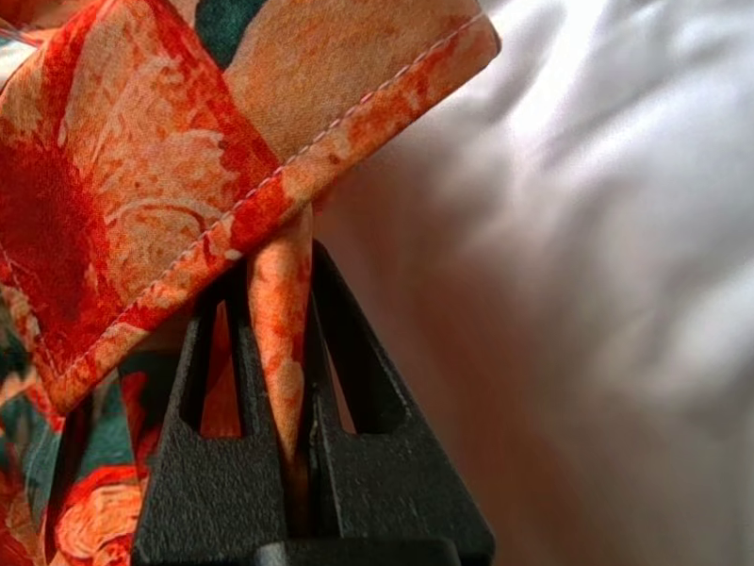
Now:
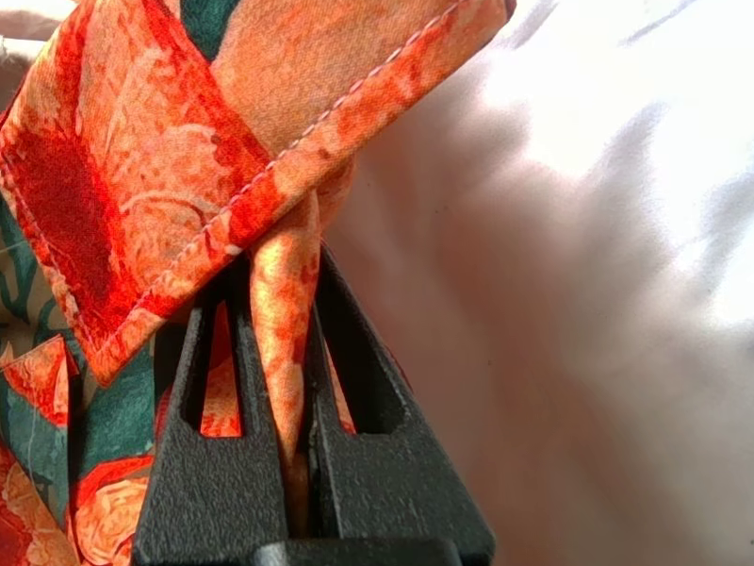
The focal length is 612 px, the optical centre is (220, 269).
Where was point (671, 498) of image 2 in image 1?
[616, 549]
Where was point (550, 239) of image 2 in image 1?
[514, 305]
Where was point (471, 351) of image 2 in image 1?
[441, 405]
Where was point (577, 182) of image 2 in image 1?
[545, 249]
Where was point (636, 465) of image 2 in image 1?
[586, 517]
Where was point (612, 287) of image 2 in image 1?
[568, 353]
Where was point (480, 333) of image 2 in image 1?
[449, 389]
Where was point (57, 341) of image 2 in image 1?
hidden
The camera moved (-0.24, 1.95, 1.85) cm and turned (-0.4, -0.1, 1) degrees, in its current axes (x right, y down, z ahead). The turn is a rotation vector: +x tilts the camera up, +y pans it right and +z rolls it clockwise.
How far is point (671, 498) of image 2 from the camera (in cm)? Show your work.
Same point in image 1: (616, 549)
Lens distortion: small
Corrected for the turn = (616, 549) rotated by (0.4, 0.1, -1) degrees = (621, 537)
Disparity in x = 621 − 671 = -50 px
Pixels from centre = 621 − 220 = 401 px
Depth = (focal length × move right − pixels from centre × move ahead) ÷ disparity = (612 × (-0.24) − 401 × 1.85) ÷ (-50) = (-146.88 − 741.85) ÷ (-50) = -888.73 ÷ (-50) = 17.8 cm
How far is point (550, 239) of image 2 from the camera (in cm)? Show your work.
Same point in image 1: (514, 305)
Lens distortion: small
Corrected for the turn = (514, 305) rotated by (0.4, 0.1, -1) degrees = (516, 296)
Disparity in y = 296 − 239 = 57 px
Pixels from centre = 296 − 269 = 27 px
Depth = (focal length × move down − pixels from centre × move ahead) ÷ disparity = (612 × 1.95 − 27 × 1.85) ÷ 57 = (1193.4 − 49.95) ÷ 57 = 1143.45 ÷ 57 = 20.1 cm
